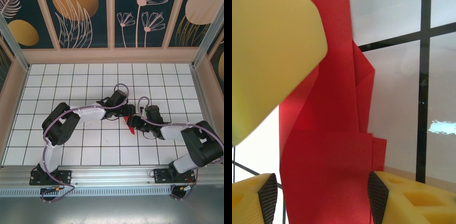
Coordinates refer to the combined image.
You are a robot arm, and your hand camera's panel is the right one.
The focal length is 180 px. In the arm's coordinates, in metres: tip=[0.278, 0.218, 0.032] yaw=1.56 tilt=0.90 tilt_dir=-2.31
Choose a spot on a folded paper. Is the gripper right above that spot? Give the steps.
Folded paper: at (328, 154)
Going straight down, the gripper lands at: (345, 174)
Offset right in the picture ≈ -0.011 m
Offset up in the picture ≈ 0.012 m
Picture right, in the arm's axes = (cos(yaw), sin(yaw)) = (cos(1.56), sin(1.56)) = (0.011, 1.000)
Picture up, in the arm's axes = (-sin(yaw), cos(yaw)) = (-1.000, 0.011)
Move = offset right · picture right + offset up · picture up = -0.011 · (0.011, 1.000) + 0.012 · (-1.000, 0.011) = (-0.012, -0.011) m
Target = tip + move = (0.278, 0.218) + (-0.012, -0.011) = (0.266, 0.207) m
Length of the move = √((-0.012)² + (-0.011)²) = 0.016 m
Lined up (within 0.02 m)? 0.016 < 0.02, so yes
